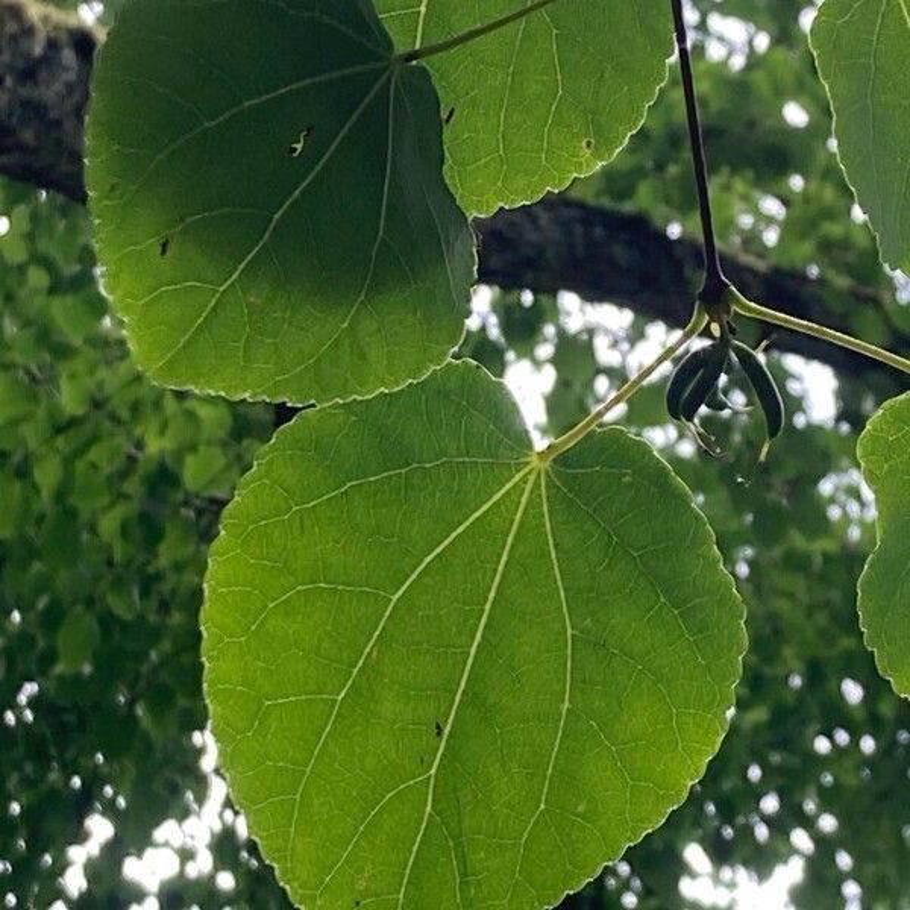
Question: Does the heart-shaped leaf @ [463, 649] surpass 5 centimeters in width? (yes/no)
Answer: Yes

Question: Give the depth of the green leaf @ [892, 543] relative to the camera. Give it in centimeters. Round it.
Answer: About 34 centimeters from the camera.

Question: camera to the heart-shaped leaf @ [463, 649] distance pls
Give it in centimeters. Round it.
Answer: Roughly 31 centimeters.

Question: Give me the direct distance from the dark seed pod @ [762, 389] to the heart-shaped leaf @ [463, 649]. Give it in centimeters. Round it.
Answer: They're about 5 centimeters apart.

